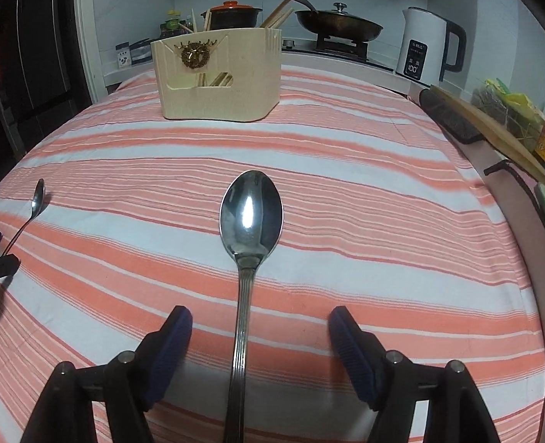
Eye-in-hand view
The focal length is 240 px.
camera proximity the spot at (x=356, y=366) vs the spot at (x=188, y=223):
the spot at (x=356, y=366)
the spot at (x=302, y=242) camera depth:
14.9 cm
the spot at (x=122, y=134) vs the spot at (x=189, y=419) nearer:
the spot at (x=189, y=419)
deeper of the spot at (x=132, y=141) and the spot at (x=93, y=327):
the spot at (x=132, y=141)
